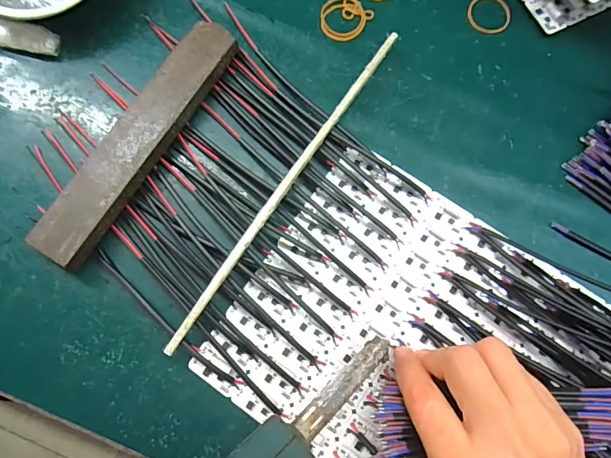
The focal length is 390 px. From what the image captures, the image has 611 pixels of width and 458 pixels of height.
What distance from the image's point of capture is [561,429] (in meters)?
0.182

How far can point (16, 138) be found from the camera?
28.0 centimetres

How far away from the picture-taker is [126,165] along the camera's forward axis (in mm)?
261

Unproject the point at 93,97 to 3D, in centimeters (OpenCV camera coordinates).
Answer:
(-16.1, -10.0, 29.2)

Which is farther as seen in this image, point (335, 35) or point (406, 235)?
point (335, 35)

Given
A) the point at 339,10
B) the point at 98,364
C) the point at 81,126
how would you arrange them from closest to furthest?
the point at 98,364, the point at 81,126, the point at 339,10

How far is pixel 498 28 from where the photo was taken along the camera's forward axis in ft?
1.045

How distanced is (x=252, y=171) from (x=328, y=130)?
0.063 meters

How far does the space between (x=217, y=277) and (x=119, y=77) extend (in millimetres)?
178

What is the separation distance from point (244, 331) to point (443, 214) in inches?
6.39

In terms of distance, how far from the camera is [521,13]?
1.053 ft

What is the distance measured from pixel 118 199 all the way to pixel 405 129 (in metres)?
0.214

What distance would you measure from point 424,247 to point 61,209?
249mm

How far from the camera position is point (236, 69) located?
0.987 ft

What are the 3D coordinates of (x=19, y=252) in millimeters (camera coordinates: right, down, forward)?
(-197, 16, 264)

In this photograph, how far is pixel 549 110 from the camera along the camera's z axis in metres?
0.307

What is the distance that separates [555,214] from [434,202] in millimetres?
90

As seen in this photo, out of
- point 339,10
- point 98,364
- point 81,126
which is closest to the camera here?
point 98,364

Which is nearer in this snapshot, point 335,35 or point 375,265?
point 375,265

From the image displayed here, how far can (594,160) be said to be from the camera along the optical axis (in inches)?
11.45

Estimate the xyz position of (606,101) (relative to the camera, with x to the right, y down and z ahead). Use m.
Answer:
(0.232, -0.098, 0.305)

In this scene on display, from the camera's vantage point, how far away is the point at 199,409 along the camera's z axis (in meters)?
0.250

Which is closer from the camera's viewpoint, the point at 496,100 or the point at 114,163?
the point at 114,163
